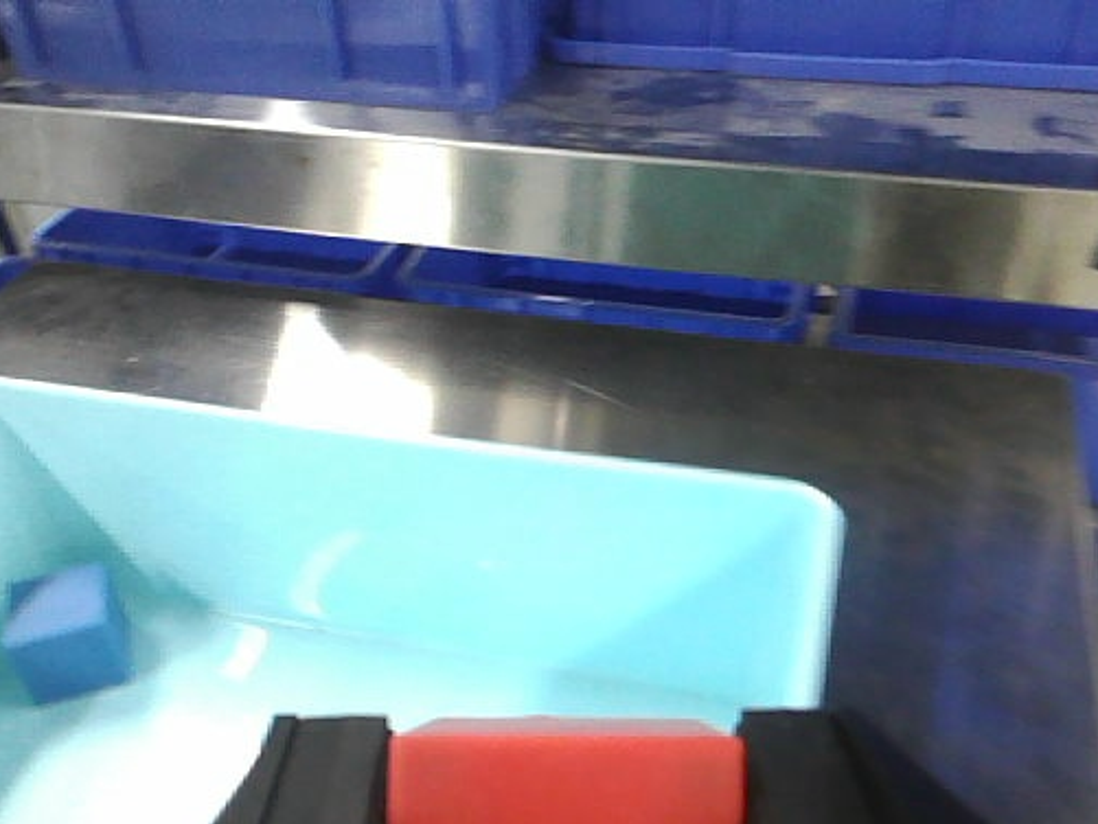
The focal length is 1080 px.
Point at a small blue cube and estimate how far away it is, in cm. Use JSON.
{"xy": [64, 630], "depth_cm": 38.6}
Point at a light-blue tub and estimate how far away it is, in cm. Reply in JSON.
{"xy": [307, 570], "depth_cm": 41.1}
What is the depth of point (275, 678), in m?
0.411
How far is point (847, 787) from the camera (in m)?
0.093
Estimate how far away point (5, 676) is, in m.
0.414
